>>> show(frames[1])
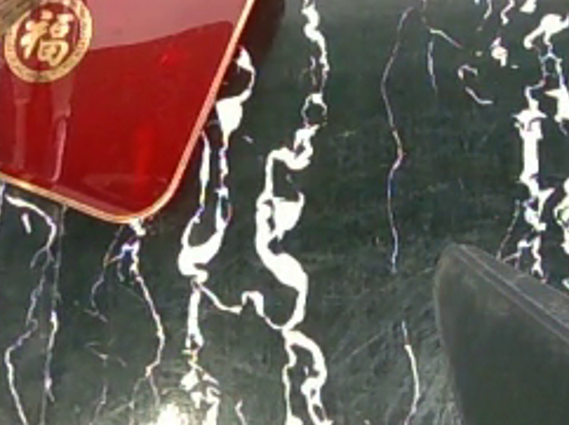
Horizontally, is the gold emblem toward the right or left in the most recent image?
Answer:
left
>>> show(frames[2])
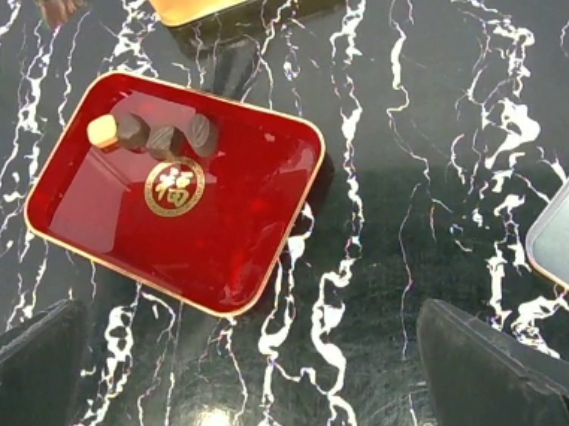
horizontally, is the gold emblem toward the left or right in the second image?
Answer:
left
